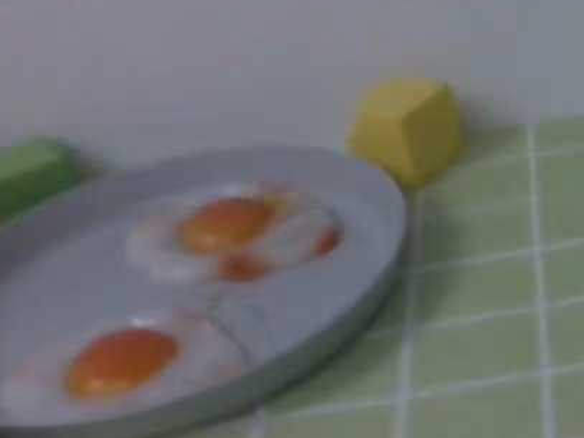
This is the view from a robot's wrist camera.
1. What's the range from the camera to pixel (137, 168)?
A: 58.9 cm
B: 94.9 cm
A: 58.9 cm
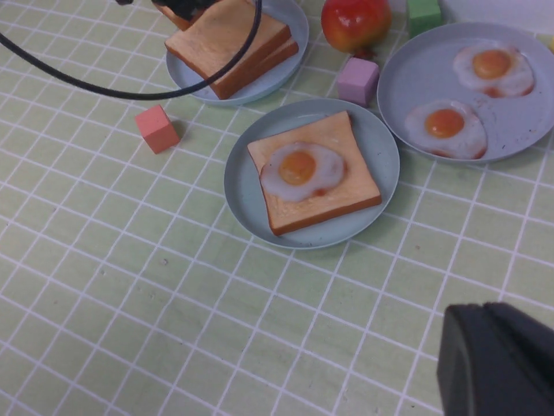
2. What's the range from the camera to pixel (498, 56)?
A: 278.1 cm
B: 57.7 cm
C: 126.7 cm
B: 57.7 cm
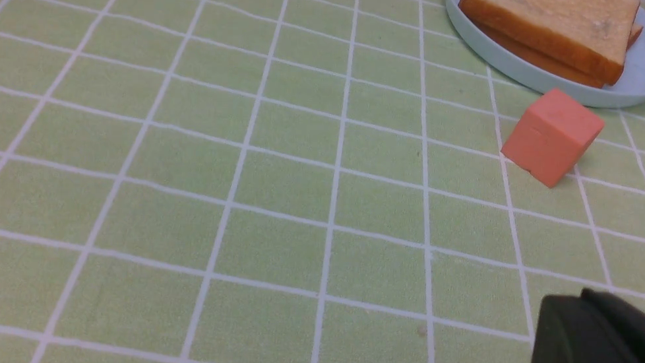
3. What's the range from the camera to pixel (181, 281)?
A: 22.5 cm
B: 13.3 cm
A: 22.5 cm
